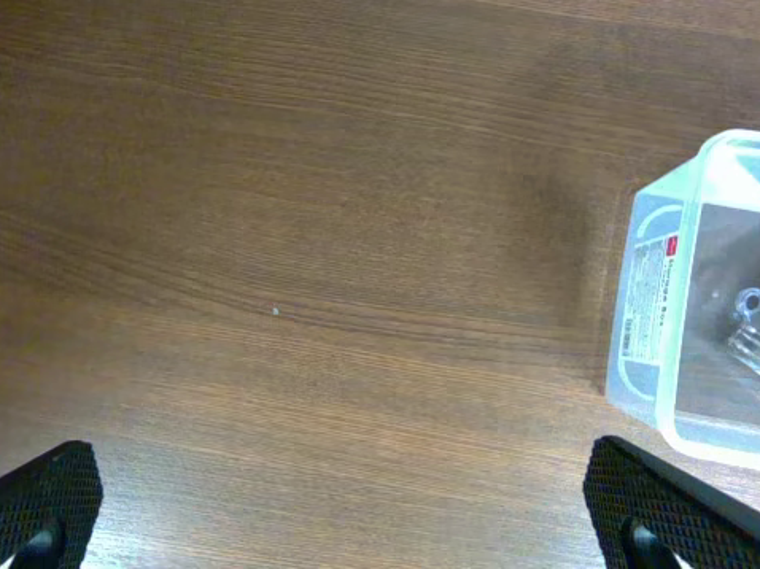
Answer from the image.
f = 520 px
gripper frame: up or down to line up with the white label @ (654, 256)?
Move down.
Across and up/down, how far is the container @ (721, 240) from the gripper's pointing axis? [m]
Shift 0.279 m right and 0.066 m down.
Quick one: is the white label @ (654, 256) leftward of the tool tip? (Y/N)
N.
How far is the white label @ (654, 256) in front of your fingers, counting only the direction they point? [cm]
Something like 22.8 cm.
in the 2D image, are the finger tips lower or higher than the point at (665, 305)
In the 2D image, the finger tips appear lower than the point at (665, 305).
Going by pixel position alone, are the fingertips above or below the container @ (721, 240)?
The fingertips appear below the container @ (721, 240) in the picture.
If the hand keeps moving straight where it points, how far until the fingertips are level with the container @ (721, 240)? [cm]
Close to 28.6 cm.
